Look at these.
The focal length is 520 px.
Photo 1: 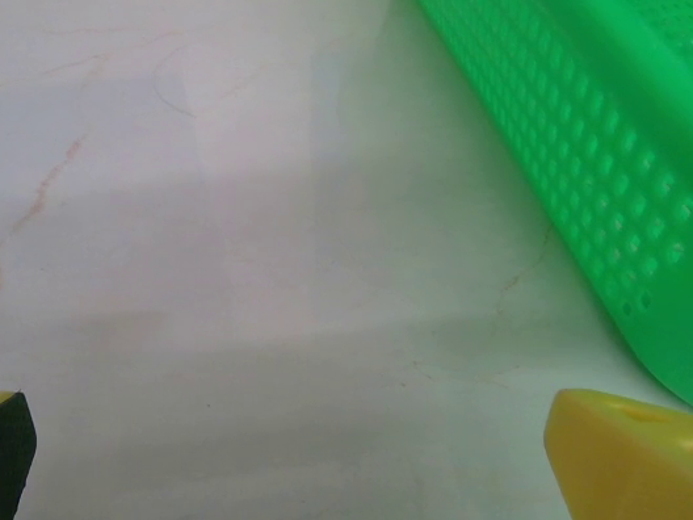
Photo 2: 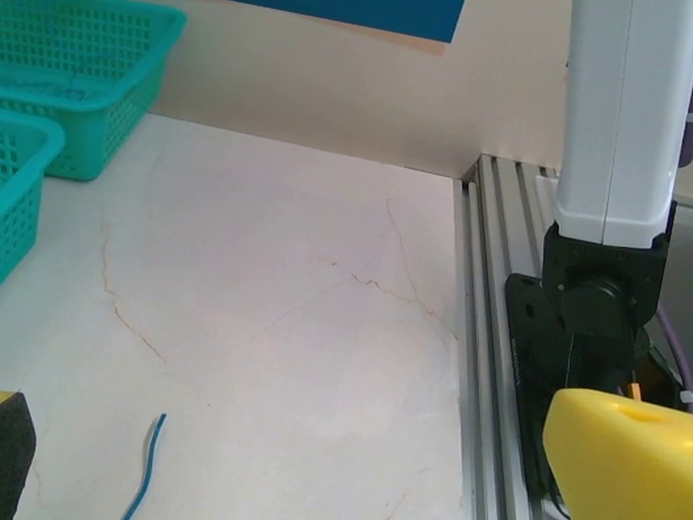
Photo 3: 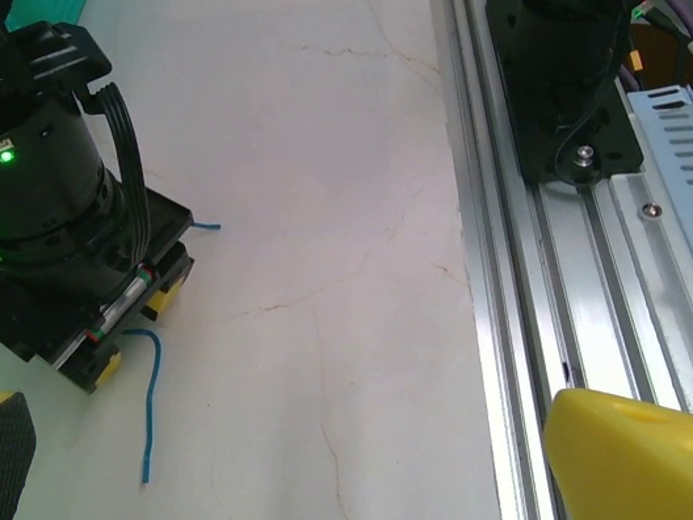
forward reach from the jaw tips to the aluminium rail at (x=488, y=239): 21.7 cm.
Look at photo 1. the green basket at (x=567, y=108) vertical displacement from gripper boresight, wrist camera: Up 3.7 cm.
